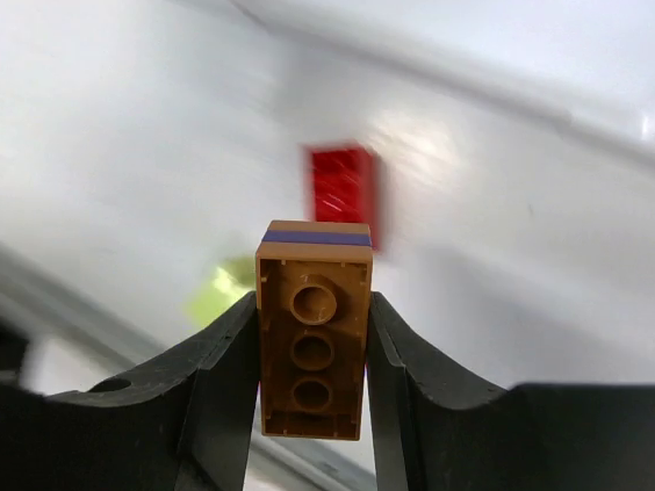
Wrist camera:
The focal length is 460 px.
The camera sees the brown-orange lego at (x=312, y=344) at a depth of 134 millimeters.
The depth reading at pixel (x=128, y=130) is 347 millimeters.
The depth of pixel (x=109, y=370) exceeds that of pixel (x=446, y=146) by 102 millimeters.
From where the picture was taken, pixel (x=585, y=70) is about 237 millimeters away.
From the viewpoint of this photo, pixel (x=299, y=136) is 299 millimeters away.
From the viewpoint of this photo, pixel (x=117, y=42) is 343 millimeters away.
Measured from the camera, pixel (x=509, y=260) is 261 millimeters away.
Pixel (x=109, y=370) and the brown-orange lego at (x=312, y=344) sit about 300 millimeters from each other.
